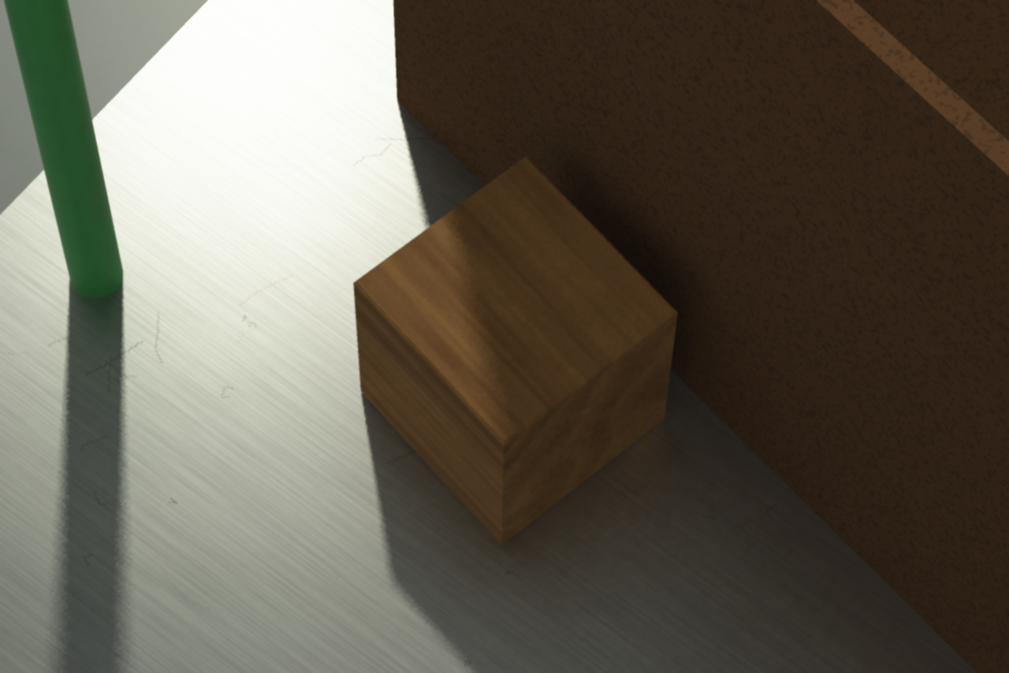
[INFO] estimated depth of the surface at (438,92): 69.5 centimeters
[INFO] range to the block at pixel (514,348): 63.6 centimeters
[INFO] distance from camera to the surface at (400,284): 64.1 centimeters
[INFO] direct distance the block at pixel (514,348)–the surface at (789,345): 5.3 centimeters
